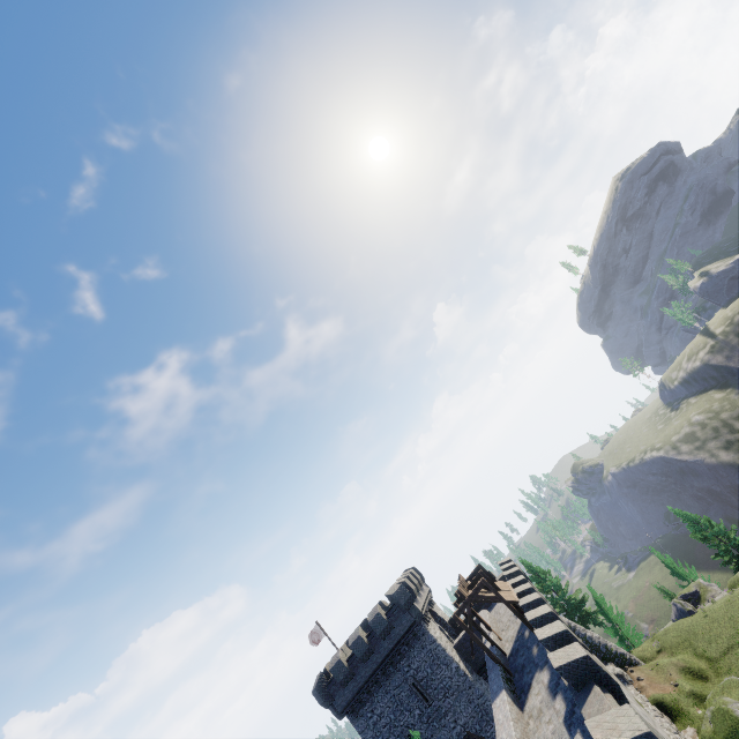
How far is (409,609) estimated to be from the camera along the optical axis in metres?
32.4

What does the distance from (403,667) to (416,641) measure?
231cm

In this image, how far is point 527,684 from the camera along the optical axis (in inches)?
768

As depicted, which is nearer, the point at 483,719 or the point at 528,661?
the point at 528,661

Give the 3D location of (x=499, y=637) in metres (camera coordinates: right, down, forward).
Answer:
(9.48, 19.58, 26.95)

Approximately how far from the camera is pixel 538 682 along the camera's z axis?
18.6m

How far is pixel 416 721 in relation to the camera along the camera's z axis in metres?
30.2

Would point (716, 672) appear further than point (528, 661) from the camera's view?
Yes

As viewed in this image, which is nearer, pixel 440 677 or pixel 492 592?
pixel 492 592

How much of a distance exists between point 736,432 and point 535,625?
270ft

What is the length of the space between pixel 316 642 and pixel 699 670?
3314 centimetres

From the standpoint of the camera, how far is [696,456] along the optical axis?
75688mm

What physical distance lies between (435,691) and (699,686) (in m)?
18.8

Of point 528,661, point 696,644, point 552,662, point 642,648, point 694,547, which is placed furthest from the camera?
point 694,547

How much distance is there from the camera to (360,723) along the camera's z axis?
31.0 meters

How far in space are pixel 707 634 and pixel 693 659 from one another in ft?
7.61

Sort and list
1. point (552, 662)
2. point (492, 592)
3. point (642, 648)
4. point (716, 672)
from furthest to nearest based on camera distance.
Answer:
point (642, 648), point (716, 672), point (492, 592), point (552, 662)

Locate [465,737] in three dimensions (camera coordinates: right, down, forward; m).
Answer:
(7.59, 28.94, 29.08)

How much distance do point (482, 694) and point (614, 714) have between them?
26.1 meters

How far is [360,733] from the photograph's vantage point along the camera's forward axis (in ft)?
101

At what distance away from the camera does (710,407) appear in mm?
79875

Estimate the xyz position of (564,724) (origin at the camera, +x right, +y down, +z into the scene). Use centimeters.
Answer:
(775, 1414, 1471)

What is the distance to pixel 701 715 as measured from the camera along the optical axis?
76.4 feet
